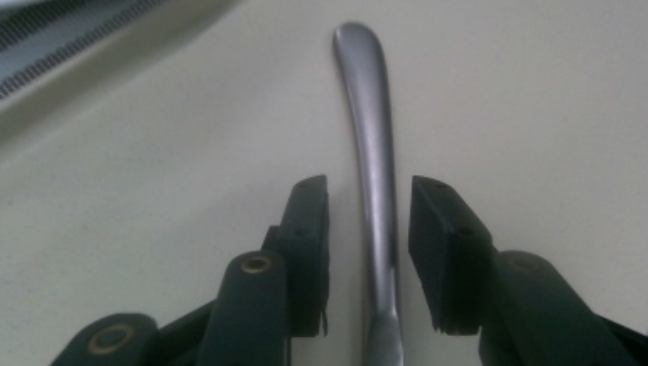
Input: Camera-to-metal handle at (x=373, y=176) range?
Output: 12.7 centimetres.
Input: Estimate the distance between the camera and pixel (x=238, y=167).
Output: 12.7 centimetres.
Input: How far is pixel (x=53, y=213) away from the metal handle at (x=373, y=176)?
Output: 10.3 centimetres.
